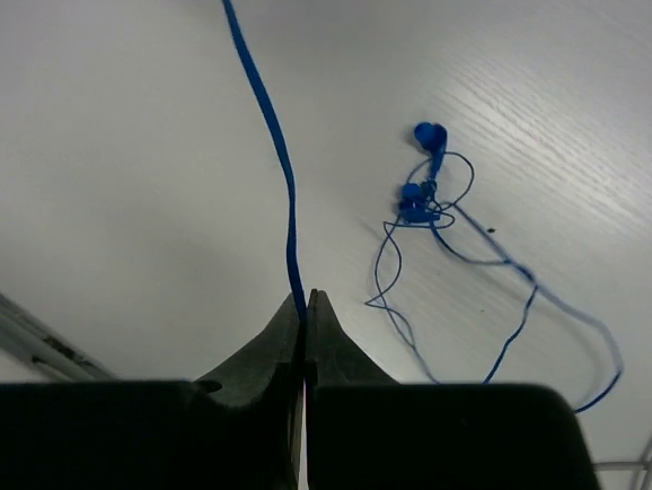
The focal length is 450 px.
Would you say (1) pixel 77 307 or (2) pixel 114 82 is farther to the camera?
(1) pixel 77 307

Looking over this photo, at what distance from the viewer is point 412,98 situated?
0.26 meters

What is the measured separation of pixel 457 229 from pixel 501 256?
0.03m

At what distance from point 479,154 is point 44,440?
260 millimetres

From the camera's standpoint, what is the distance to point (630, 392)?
0.27 meters

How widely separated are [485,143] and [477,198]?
0.03 metres

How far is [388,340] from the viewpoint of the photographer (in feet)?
0.92

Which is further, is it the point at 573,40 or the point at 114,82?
the point at 114,82

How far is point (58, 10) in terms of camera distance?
27.1 cm

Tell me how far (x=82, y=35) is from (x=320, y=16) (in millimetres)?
149

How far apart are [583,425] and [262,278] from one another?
0.721 feet

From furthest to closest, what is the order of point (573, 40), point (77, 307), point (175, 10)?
point (77, 307)
point (175, 10)
point (573, 40)

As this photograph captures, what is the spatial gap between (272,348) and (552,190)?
22.2 centimetres

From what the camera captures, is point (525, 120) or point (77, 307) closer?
point (525, 120)

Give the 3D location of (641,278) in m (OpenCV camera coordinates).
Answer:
(0.184, 0.019, 0.258)

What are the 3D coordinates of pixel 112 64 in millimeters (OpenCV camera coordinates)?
(-132, -111, 273)

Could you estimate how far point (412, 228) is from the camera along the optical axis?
268mm

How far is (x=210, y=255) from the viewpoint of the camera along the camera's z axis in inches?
11.18

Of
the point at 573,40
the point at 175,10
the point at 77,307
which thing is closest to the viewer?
the point at 573,40

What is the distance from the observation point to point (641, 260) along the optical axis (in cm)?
25.7

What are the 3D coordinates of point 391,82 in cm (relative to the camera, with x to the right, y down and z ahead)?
(3.8, -9.4, 25.7)

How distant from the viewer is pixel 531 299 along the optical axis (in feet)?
0.88

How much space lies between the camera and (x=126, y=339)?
0.30 m
